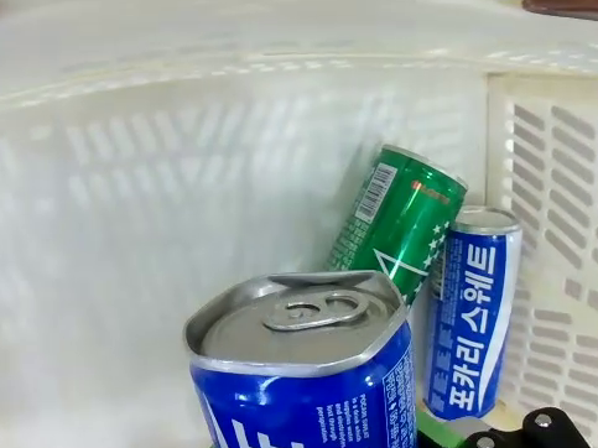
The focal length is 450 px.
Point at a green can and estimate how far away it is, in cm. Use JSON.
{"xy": [409, 201], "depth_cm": 20.7}
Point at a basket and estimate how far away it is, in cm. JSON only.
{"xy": [157, 135], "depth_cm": 20.3}
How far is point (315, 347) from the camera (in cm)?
8.9
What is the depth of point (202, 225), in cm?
22.7
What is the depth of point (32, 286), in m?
0.21
